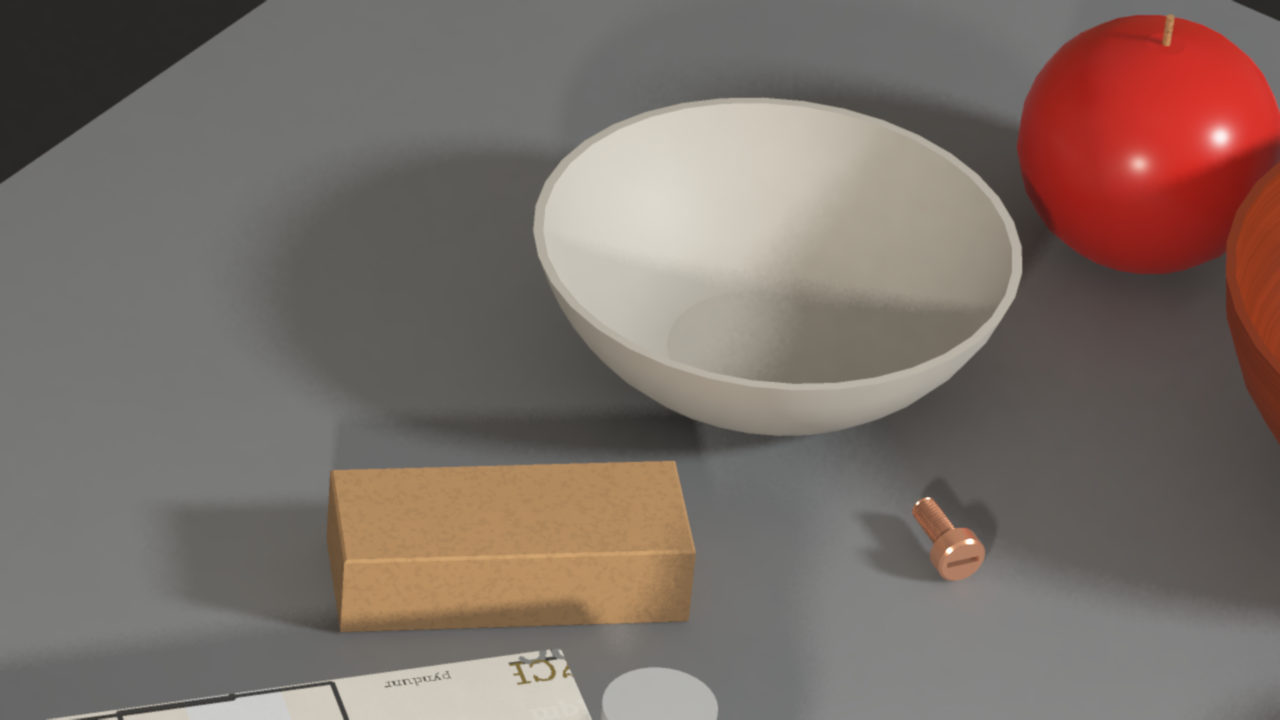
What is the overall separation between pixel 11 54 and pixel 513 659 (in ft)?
5.663

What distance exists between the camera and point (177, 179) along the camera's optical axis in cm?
183.1

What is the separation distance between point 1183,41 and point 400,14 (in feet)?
0.898

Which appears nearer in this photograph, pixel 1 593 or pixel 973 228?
pixel 1 593

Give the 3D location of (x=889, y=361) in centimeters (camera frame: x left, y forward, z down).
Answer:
(-7.6, 177.6, 0.0)

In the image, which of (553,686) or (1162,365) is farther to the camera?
(1162,365)

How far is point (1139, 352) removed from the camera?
1.797 metres

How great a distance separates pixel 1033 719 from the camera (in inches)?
65.18

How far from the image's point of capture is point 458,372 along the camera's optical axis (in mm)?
1763

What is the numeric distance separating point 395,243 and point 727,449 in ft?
0.457

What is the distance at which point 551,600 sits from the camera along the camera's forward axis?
1665 mm

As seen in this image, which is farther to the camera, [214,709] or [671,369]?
[671,369]

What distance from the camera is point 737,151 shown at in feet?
5.939

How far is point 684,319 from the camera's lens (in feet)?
5.861

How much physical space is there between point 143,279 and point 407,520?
0.169m

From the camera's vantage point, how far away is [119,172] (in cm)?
183.2

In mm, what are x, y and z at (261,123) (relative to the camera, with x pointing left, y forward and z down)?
(121, 1859, -76)
